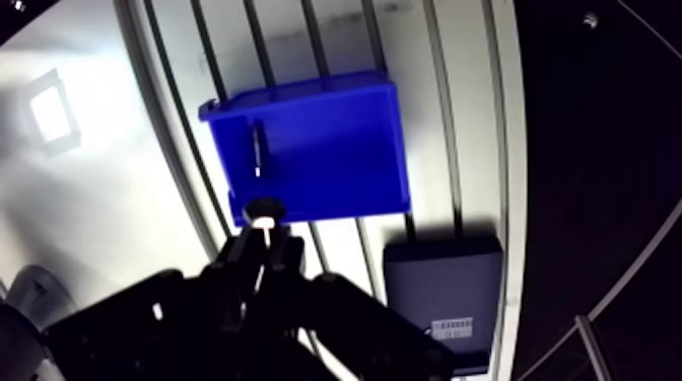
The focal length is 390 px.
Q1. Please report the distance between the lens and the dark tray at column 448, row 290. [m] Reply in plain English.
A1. That's 0.422 m.

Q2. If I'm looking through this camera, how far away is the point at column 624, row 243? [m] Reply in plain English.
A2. Somewhere near 1.433 m.

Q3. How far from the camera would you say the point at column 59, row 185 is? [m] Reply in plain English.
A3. About 0.412 m from the camera.

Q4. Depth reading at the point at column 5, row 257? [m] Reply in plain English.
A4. Roughly 0.517 m from the viewpoint.

